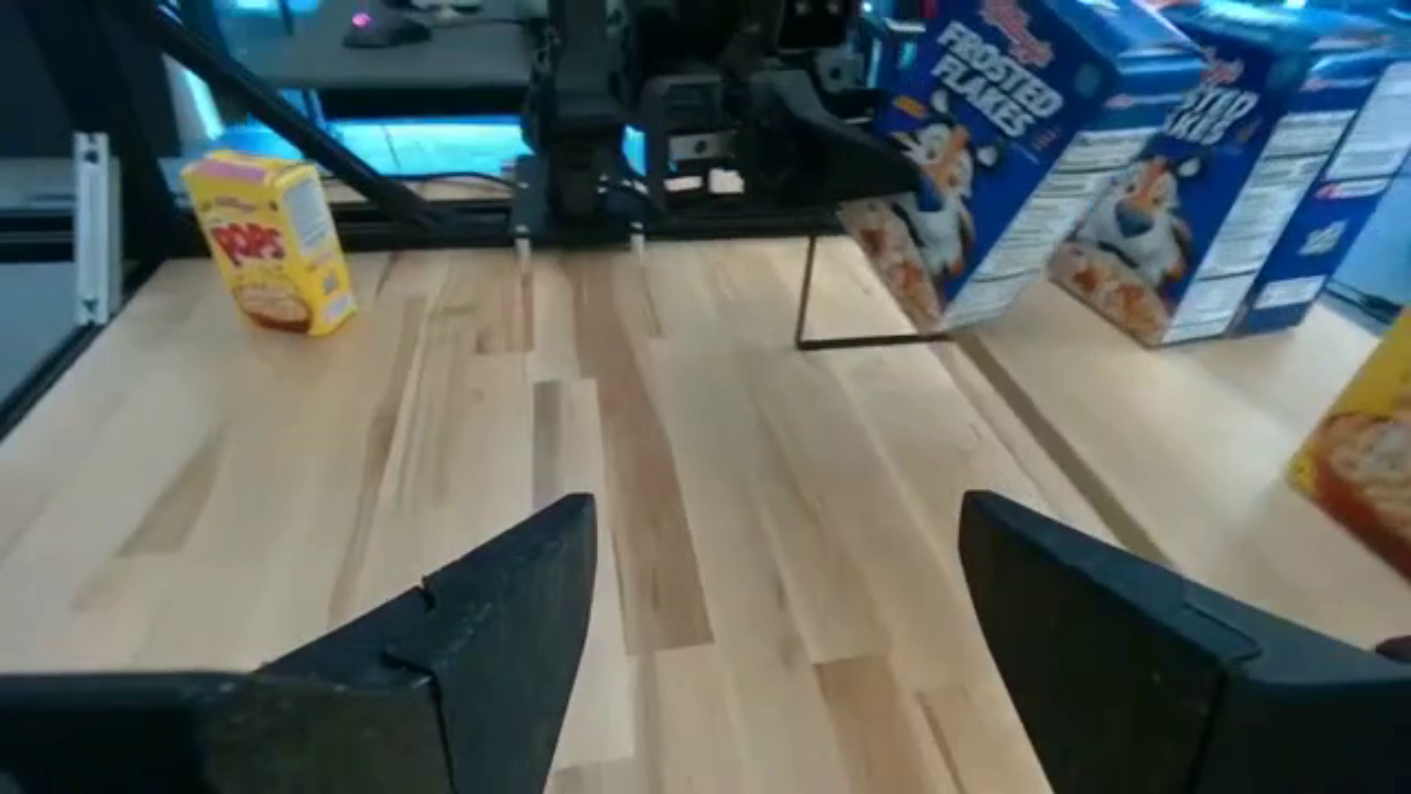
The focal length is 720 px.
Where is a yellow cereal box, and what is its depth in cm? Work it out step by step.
Pixel: (256, 195)
Edges: (242, 155), (310, 335)
Span in the image = √((310 − 242)² + (335 − 155)²) = 192 px
True span ≈ 13.1 cm
Distance = focal length × true span ÷ span in the image = 720 × 13.1 ÷ 192 = 49.1 cm
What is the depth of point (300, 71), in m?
0.902
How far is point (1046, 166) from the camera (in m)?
0.222
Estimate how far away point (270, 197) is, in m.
0.472
